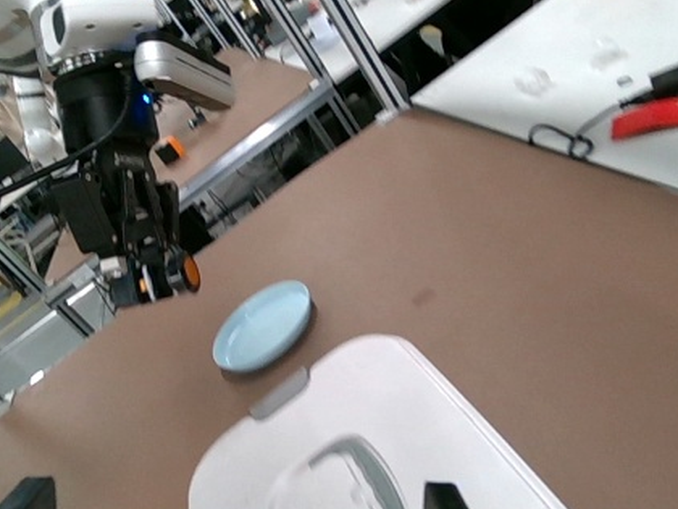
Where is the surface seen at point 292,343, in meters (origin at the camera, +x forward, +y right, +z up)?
(0.927, -0.069, -0.132)

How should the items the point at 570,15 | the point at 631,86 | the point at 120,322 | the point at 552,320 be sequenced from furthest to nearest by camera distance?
the point at 120,322 → the point at 570,15 → the point at 631,86 → the point at 552,320

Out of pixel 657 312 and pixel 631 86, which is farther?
pixel 631 86

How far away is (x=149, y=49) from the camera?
0.456 metres

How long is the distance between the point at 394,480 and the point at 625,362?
0.288 meters

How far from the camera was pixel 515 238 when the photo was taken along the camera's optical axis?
0.834 meters

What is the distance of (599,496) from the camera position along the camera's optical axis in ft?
1.668

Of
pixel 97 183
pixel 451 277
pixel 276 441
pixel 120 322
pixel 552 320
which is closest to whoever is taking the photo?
pixel 97 183

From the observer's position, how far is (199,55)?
49.6cm

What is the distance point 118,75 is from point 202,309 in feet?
2.561

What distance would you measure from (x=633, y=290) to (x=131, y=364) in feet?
2.940

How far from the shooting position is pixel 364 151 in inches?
53.92

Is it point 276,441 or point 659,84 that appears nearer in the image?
point 276,441

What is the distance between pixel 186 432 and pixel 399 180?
578 millimetres

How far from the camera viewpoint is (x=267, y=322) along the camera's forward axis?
1.002 metres

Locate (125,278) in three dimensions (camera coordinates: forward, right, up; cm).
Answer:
(46.1, -16.2, -1.8)

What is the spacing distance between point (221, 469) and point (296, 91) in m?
1.734

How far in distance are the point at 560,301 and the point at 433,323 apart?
0.155 meters

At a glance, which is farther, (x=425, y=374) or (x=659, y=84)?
(x=659, y=84)

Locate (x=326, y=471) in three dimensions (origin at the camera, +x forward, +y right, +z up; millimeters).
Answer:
(462, -9, -161)

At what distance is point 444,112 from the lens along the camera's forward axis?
1.280 meters

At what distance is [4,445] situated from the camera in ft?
4.030

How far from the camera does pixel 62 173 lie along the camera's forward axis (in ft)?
1.461
